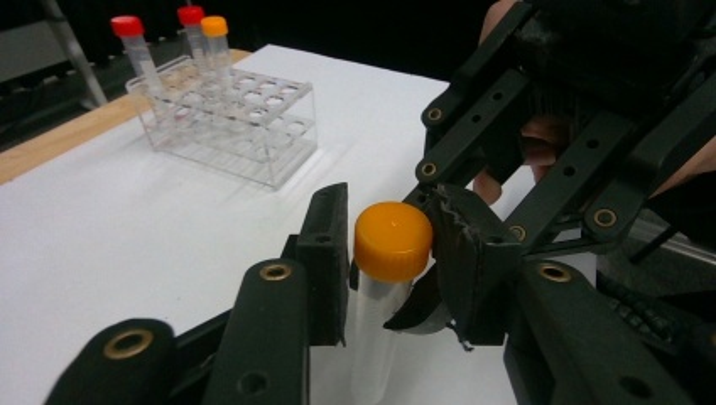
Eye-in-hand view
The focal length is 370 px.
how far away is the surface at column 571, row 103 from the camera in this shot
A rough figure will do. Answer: 13cm
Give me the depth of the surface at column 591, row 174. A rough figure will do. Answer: 10cm
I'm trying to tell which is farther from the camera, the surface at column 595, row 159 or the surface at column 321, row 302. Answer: the surface at column 595, row 159
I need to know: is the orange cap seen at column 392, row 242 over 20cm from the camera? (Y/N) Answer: N
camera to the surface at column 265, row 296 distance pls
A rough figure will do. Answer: 6cm
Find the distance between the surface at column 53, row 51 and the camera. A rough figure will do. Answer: 143cm
